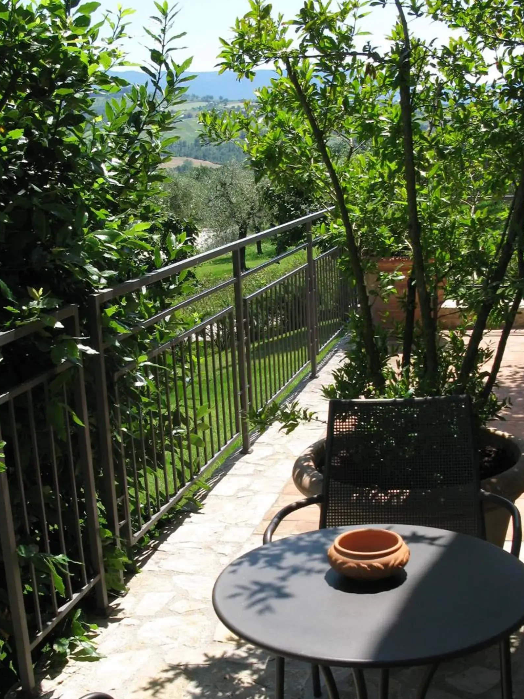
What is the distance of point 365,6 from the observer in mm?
3500

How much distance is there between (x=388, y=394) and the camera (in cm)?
366

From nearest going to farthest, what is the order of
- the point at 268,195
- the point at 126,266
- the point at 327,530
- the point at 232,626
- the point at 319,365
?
the point at 232,626
the point at 327,530
the point at 126,266
the point at 319,365
the point at 268,195

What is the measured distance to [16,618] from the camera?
3009 mm

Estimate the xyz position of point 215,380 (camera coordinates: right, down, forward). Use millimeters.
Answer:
(-256, 170, 5158)

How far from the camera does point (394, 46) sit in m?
3.51

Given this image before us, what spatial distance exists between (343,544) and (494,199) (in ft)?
6.25

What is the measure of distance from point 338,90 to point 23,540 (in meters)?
2.03

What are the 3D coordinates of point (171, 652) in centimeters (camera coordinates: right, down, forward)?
(-34, 112, 339)

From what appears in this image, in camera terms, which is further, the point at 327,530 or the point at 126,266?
the point at 126,266

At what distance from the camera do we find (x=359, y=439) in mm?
3146

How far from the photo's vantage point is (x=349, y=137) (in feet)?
12.4

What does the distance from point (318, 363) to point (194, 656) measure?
4.26 metres

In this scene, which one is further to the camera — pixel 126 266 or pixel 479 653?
pixel 126 266

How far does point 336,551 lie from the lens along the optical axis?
7.54 feet

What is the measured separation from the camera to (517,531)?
2.81 m

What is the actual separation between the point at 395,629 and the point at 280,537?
2356 mm

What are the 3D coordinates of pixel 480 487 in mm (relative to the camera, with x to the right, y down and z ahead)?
(758, 478, 3202)

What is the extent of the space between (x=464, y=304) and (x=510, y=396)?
2.27 m

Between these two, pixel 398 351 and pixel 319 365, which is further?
pixel 319 365

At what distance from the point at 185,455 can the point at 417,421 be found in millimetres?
2547

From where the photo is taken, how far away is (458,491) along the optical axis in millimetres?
3042

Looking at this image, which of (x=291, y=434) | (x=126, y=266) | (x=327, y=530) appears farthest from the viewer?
(x=291, y=434)
